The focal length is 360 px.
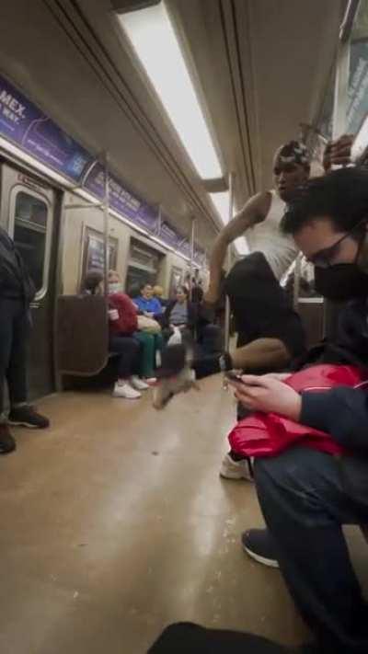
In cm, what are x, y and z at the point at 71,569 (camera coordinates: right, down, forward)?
(-41, 87, 130)

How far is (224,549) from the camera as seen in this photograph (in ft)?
4.68

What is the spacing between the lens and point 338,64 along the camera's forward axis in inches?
66.1

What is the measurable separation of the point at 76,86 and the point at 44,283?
189cm

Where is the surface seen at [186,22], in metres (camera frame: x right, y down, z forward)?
(0.01, -1.65, 1.95)

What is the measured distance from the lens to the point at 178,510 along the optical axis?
170 centimetres

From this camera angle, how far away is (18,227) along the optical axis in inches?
132

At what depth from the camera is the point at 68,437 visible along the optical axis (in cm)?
262

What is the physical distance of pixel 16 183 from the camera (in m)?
3.21

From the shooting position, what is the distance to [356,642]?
778 mm

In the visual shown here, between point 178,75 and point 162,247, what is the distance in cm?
507

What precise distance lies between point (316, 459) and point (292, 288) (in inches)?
135

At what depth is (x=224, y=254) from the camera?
179 cm

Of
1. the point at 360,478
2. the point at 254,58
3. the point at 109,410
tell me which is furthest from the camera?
the point at 109,410

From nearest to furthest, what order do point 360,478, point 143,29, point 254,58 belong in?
point 360,478
point 143,29
point 254,58

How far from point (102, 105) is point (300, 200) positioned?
2.57 meters

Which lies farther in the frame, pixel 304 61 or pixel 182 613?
pixel 304 61

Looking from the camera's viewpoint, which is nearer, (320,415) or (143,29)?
(320,415)

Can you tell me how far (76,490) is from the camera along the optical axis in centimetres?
186

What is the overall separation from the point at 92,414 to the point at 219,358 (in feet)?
7.12

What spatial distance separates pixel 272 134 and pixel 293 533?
11.4 feet

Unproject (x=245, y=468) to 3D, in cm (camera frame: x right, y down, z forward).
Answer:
(34, 80, 203)

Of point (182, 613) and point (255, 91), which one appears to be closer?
point (182, 613)
